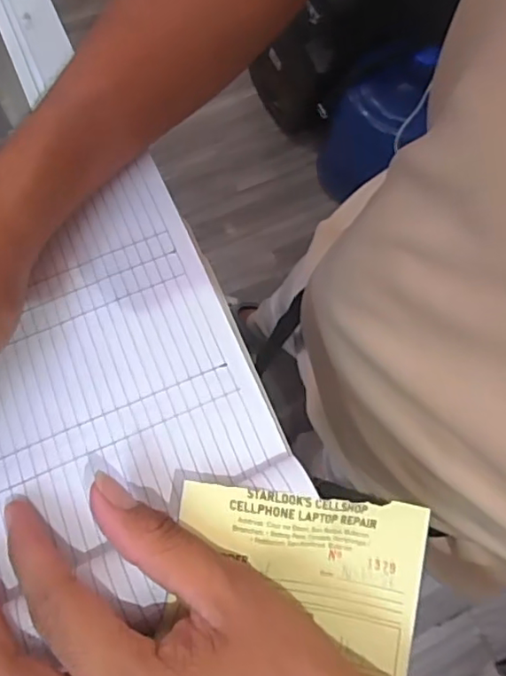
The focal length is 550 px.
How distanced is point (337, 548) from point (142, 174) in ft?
0.67

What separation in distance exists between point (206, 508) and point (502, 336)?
13.5 cm

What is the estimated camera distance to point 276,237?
1.46 metres

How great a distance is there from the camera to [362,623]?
0.842ft

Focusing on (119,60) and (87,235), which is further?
(87,235)

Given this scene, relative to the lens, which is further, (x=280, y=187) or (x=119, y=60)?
(x=280, y=187)

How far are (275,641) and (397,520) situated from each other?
77mm

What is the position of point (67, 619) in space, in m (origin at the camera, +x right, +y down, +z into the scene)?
(-0.066, 0.096, 0.199)

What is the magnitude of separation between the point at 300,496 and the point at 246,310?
3.563 feet

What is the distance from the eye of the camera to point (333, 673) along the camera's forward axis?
212 millimetres

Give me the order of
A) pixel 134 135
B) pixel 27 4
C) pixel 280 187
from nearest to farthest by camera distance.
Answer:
pixel 134 135 → pixel 27 4 → pixel 280 187

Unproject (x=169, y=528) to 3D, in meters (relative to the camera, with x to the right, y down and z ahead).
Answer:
(-0.033, 0.071, 0.219)

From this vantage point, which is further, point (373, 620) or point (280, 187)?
point (280, 187)

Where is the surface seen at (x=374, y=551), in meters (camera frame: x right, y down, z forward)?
(0.048, 0.087, 0.257)

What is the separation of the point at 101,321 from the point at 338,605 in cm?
16.1

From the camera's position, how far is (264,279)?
1.42m

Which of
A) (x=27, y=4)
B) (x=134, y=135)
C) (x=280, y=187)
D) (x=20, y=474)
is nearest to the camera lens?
(x=20, y=474)

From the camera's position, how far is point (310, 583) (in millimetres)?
252

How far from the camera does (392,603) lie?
256mm

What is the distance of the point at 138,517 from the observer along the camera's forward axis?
8.55 inches

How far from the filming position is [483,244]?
22.3 cm

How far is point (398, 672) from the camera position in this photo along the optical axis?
0.26 m

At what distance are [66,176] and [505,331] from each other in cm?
19.9
